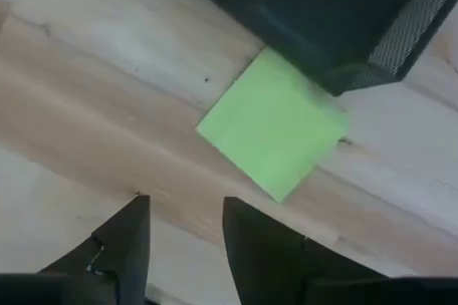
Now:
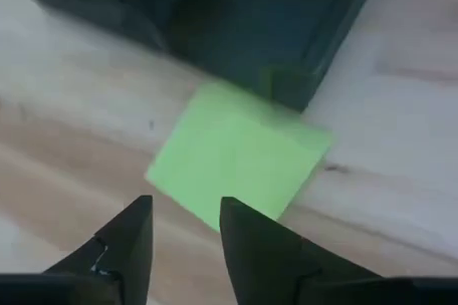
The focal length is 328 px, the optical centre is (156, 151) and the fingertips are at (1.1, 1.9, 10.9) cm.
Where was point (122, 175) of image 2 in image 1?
[168, 123]
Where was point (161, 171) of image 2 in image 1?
[211, 126]
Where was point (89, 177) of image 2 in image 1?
[133, 121]
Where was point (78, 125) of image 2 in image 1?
[122, 65]
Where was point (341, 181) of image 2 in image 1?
[349, 151]
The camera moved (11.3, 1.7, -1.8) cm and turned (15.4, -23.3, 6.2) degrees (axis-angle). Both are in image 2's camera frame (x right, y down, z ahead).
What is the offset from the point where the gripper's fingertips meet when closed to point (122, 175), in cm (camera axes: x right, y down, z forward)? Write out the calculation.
Match in image 1: (168, 123)
Lens distortion: small
With the camera's turn undone = (168, 123) rotated by (-15.4, 23.3, -6.2) degrees = (315, 206)
Parallax in x = 315 - 122 = 193 px
Pixels from centre = 315 - 156 = 159 px
Depth = (focal length · move right - pixels from centre · move ahead) / parallax = (328 · 11.3 - 159 · (-1.8)) / 193 = (3706.4 - (-286.2)) / 193 = 3992.6 / 193 = 20.7 cm
Right of the camera = (x - centre x) · depth / focal length = (122 - 156) · 20.7 / 328 = -2.1 cm
Down from the camera = (y - centre y) · depth / focal length = (175 - 151) · 20.7 / 328 = 1.5 cm
Offset = (right, down, depth) - fingertips = (-2.1, 1.5, 20.7) - (1.1, 1.9, 10.9) = (-3.2, -0.4, 9.8) cm
Is that point where the fingertips would close? no
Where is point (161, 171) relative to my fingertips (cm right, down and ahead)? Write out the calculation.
Match in image 1: (211, 126)
Lens distortion: small
With the camera's turn undone = (211, 126) rotated by (-15.4, 23.3, -6.2) degrees = (372, 204)
Parallax in x = 372 - 161 = 211 px
Pixels from centre = 372 - 156 = 216 px
Depth = (focal length · move right - pixels from centre · move ahead) / parallax = (328 · 11.3 - 216 · (-1.8)) / 211 = (3706.4 - (-388.8)) / 211 = 4095.2 / 211 = 19.4 cm
Right of the camera = (x - centre x) · depth / focal length = (161 - 156) · 19.4 / 328 = 0.3 cm
Down from the camera = (y - centre y) · depth / focal length = (171 - 151) · 19.4 / 328 = 1.2 cm
Offset = (right, down, depth) - fingertips = (0.3, 1.2, 19.4) - (1.1, 1.9, 10.9) = (-0.8, -0.7, 8.5) cm
Is that point where the fingertips would close? no
